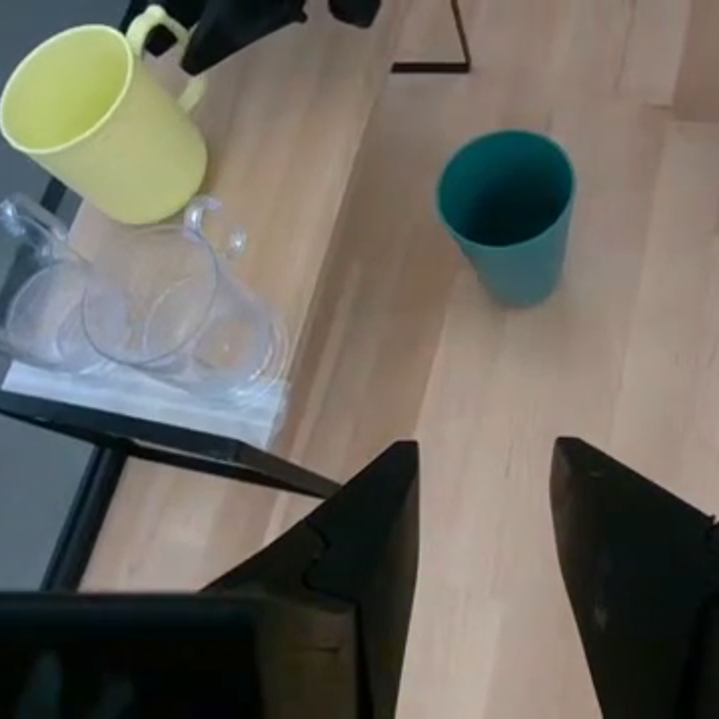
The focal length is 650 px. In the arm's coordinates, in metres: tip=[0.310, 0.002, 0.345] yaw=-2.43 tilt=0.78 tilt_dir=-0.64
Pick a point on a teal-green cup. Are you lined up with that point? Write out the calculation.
Teal-green cup: at (504, 192)
Going straight down, the gripper lands at: (550, 599)
Gap right in the picture ≈ -0.007 m
Gap up in the picture ≈ 0.266 m
Picture right, in the arm's axes = (cos(yaw), sin(yaw)) = (cos(-2.43), sin(-2.43)) = (-0.757, -0.653)
Picture up, in the arm's axes = (-sin(yaw), cos(yaw)) = (0.653, -0.757)
Move = gap right × picture right + gap up × picture up = -0.007 × (-0.757, -0.653) + 0.266 × (0.653, -0.757) = (0.179, -0.197) m
Target = tip + move = (0.310, 0.002) + (0.179, -0.197) = (0.489, -0.195) m
Length of the move = √(0.179² + (-0.197)²) = 0.266 m
Lined up (within 0.02 m)? 0.266 ≥ 0.02, so no
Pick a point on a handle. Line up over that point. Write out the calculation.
Handle: at (194, 90)
Going straight down, the gripper lands at: (550, 599)
Gap right in the picture ≈ -0.201 m
Gap up in the picture ≈ 0.313 m
Picture right, in the arm's axes = (cos(yaw), sin(yaw)) = (cos(-2.43), sin(-2.43)) = (-0.757, -0.653)
Picture up, in the arm's axes = (-sin(yaw), cos(yaw)) = (0.653, -0.757)
Move = gap right × picture right + gap up × picture up = -0.201 × (-0.757, -0.653) + 0.313 × (0.653, -0.757) = (0.357, -0.106) m
Target = tip + move = (0.310, 0.002) + (0.357, -0.106) = (0.667, -0.104) m
Length of the move = √(0.357² + (-0.106)²) = 0.372 m
Lined up already (within 0.02 m)? 0.372 ≥ 0.02, so no
